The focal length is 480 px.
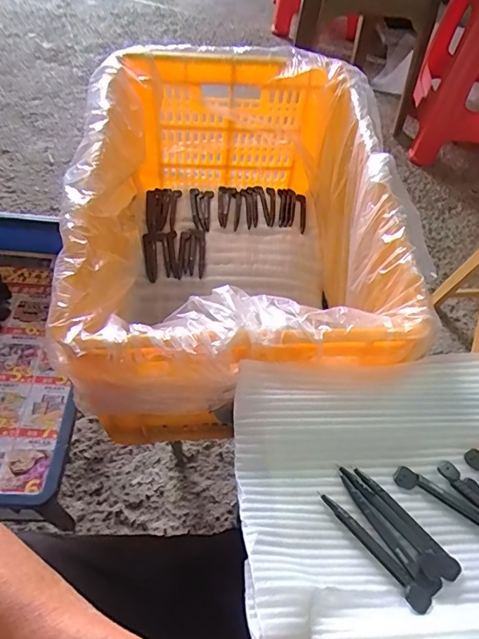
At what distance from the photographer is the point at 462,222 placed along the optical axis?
4.448 ft

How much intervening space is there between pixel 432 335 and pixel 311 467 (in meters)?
0.17

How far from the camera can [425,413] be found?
425 mm

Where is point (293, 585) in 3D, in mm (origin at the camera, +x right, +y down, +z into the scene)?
(36, 178, 319)

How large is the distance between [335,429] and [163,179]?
0.59m

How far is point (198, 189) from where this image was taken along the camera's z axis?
2.768 feet

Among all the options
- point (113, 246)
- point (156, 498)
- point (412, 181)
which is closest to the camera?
point (113, 246)

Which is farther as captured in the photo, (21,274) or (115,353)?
(21,274)

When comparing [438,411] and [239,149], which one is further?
[239,149]

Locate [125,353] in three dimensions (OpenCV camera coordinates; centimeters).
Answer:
(-9.9, 3.0, 41.5)

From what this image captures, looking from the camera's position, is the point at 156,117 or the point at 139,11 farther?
the point at 139,11

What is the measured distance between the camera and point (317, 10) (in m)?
1.27

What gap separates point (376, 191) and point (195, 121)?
352 millimetres

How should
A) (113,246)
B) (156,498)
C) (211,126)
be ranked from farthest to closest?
(156,498) → (211,126) → (113,246)

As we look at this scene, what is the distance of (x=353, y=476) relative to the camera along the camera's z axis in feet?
1.26

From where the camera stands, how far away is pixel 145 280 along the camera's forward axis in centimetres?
75.3

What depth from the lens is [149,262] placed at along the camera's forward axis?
759 mm

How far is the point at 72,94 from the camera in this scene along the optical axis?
1.54 metres

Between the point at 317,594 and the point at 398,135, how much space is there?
1.52 meters

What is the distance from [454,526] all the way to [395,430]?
84 mm

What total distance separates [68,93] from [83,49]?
371 millimetres

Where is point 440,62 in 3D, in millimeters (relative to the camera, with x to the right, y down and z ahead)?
(618, -791, 1468)

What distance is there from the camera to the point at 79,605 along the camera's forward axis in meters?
0.27
